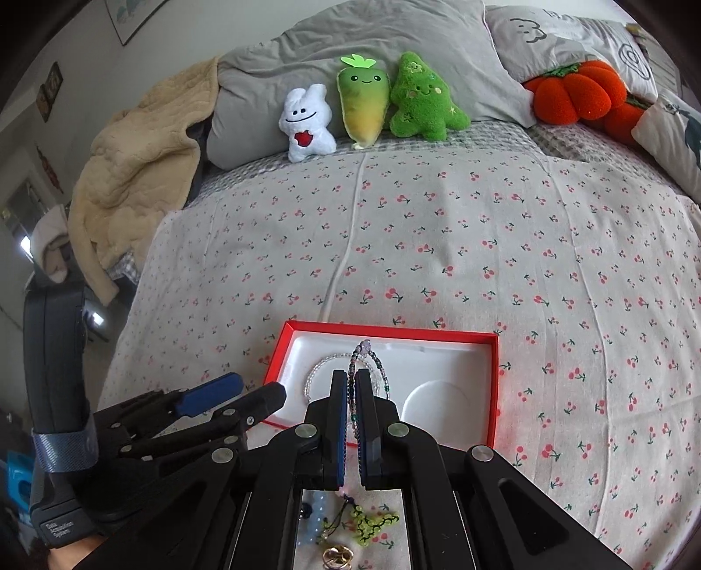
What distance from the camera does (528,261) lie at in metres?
0.256

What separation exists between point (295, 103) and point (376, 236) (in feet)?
1.329

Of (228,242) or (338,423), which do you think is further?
(228,242)

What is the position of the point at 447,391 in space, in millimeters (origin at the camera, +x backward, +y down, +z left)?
(-184, 61, -70)

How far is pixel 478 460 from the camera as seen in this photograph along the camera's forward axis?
0.200 ft

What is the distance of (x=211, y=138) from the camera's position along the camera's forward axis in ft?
1.937

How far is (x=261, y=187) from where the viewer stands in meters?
0.425

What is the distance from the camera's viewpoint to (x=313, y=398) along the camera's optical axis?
0.210 meters

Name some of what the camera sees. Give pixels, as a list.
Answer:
- orange pumpkin cushion (574, 92)
- beige blanket (127, 176)

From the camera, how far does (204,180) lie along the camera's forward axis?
0.754 meters

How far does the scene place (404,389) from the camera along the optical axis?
0.639 ft

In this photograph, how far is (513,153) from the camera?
12.46 inches

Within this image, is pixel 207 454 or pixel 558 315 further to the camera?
pixel 558 315

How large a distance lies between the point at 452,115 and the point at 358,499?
23.87 inches

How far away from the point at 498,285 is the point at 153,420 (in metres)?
0.321

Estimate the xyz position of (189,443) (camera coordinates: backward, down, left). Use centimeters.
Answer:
(-9.4, 6.0, 7.3)

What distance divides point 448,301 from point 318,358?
0.433 feet

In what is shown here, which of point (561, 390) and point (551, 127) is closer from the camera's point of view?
point (561, 390)
